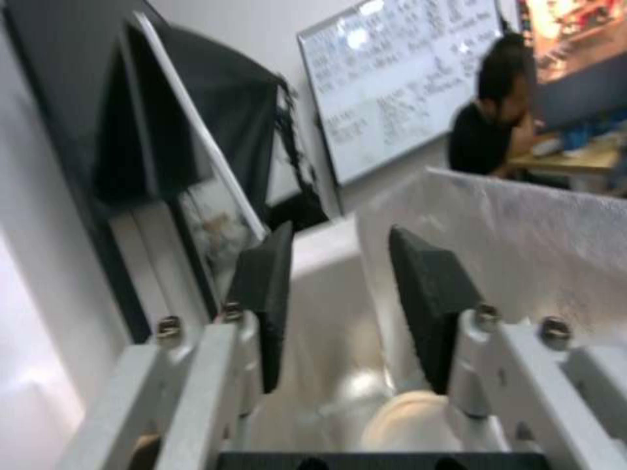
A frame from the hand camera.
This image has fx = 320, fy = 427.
Check whether the distance from the camera to the spot at x=431, y=85 exceeds 1 metre.
[a] Yes [b] No
[a] Yes
Quick one: depth of the spot at x=336, y=23?
[a] 2.2 metres [b] 3.3 metres
[a] 2.2 metres
Based on this photo, what's the distance between the spot at x=431, y=85 and the spot at x=83, y=273?
[a] 1.3 metres [b] 0.8 metres [c] 2.3 metres
[c] 2.3 metres
So how far away from us is the spot at x=588, y=128 in this picture?
[a] 2.1 metres [b] 1.0 metres
[b] 1.0 metres
